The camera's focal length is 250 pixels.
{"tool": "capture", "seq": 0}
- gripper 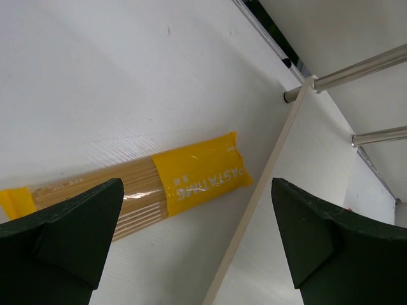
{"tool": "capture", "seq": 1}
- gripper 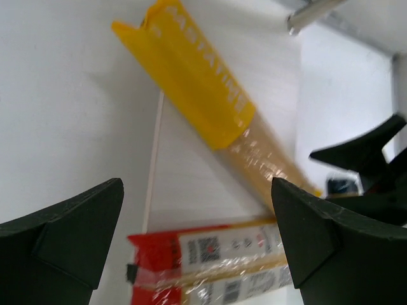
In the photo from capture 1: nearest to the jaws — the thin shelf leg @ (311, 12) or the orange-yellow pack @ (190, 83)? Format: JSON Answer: {"estimate": "orange-yellow pack"}
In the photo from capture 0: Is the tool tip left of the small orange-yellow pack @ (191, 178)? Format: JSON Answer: {"estimate": false}
